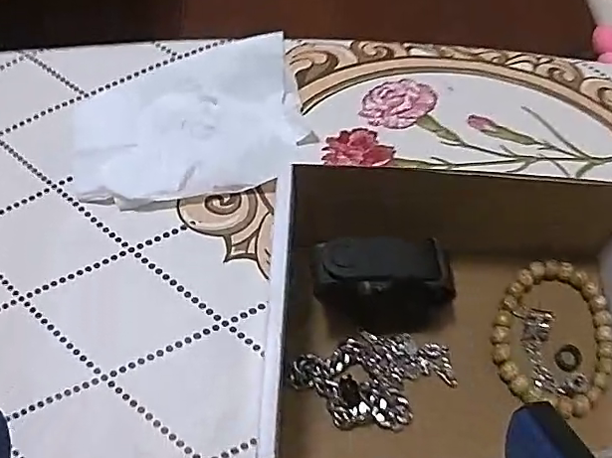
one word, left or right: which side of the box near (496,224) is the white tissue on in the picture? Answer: left
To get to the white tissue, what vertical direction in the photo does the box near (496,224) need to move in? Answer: up
